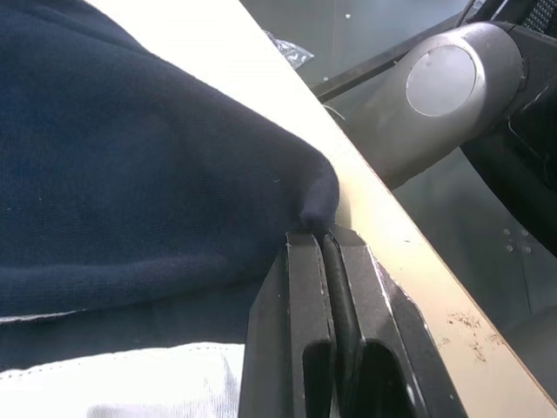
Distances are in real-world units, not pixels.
Let me check the distance from the spot at (416, 354) to the spot at (117, 218). Tell me briefly.
Answer: About 8.8 cm, straight-line.
Let me check the distance from the spot at (72, 67) to the spot at (220, 230). Tell me briefly.
Answer: About 7.6 cm, straight-line.
Let me check the distance from the spot at (323, 158) to the spot at (452, 351). Tell me briefly.
Answer: About 6.1 cm, straight-line.
What's the camera's distance to the spot at (216, 197)? Tell me briefly.
Answer: Its depth is about 10.2 cm.
Are the camera and the spot at (323, 158) less than 4 cm apart? True or false?
Answer: false
how much further back is the spot at (72, 67) compared to the spot at (416, 354)
Tell me briefly.
Answer: Just about 5.6 cm.
I want to know how far the spot at (117, 218) is from the camera. Tell me briefly.
Answer: That's 10.3 cm.
distance from camera to the spot at (220, 230)? Tell me briefly.
Answer: Around 9.8 cm.
